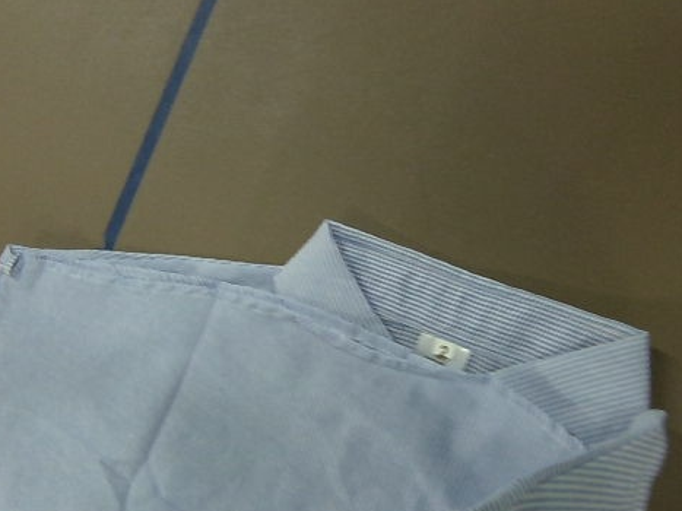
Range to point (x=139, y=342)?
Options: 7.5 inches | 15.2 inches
15.2 inches
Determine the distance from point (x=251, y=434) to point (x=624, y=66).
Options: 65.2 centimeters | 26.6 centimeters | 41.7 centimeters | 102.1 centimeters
26.6 centimeters
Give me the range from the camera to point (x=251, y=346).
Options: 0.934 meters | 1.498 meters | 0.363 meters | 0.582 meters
0.363 meters
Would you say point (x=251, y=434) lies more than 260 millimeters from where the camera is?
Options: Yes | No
Yes
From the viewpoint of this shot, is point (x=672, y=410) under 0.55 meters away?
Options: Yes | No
Yes
